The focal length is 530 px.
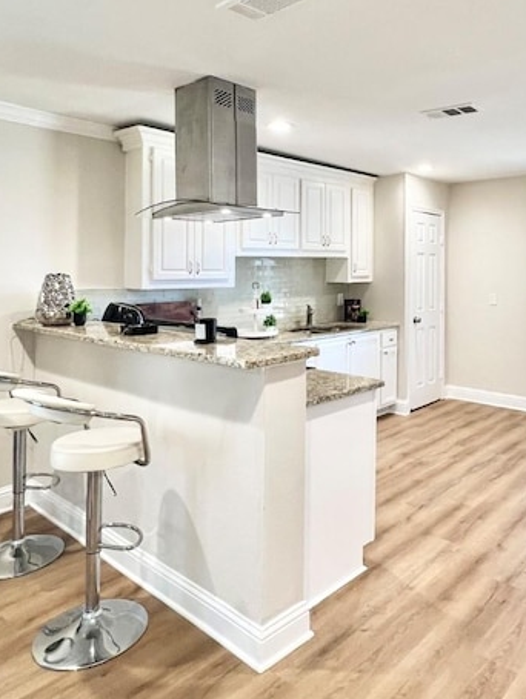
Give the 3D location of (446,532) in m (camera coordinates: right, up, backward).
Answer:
(1.10, -1.05, -3.18)

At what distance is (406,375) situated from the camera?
559 centimetres

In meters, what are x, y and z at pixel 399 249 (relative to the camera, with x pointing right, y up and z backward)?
(1.47, 1.08, -5.44)

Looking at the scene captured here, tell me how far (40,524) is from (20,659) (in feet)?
4.29

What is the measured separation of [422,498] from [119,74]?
10.4 ft

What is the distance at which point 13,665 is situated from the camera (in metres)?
2.47

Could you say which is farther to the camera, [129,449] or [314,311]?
[314,311]

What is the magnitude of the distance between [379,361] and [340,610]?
3.17m

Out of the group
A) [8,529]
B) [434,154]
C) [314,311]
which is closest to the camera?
[8,529]

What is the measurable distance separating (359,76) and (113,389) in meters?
2.14

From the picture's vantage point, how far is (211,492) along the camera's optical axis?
8.08 feet

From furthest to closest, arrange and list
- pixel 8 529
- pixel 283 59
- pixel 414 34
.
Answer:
pixel 8 529 → pixel 283 59 → pixel 414 34

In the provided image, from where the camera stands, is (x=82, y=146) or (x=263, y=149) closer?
(x=82, y=146)

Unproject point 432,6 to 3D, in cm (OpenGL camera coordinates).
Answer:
(67, 136, -187)

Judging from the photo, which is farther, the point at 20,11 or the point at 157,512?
the point at 157,512

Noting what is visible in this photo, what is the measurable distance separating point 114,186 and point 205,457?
2.43 m

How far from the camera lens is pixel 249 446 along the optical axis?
2227mm

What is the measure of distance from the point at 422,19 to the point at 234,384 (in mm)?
1705

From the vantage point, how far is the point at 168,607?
2.74m

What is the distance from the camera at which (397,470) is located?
415cm

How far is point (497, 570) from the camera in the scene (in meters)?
2.77

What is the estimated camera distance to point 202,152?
295 centimetres

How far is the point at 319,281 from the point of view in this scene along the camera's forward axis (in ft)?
18.9
